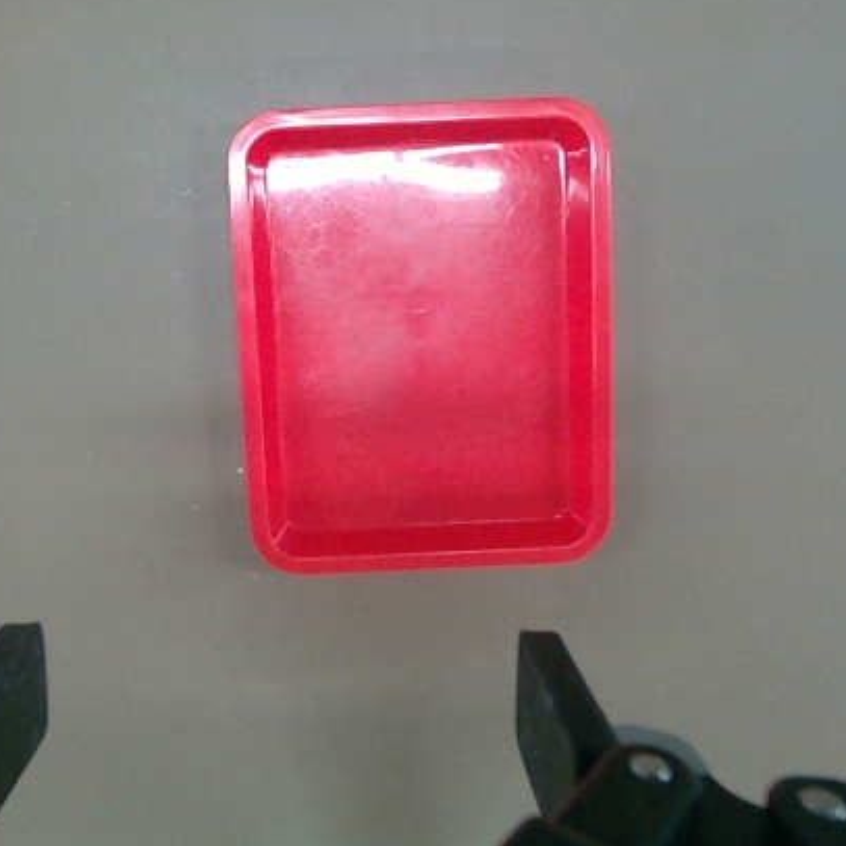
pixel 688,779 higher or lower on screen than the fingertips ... lower
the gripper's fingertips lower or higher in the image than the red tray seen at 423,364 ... lower
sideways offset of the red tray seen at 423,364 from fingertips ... right 7.5 cm
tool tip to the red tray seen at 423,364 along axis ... 43.9 cm
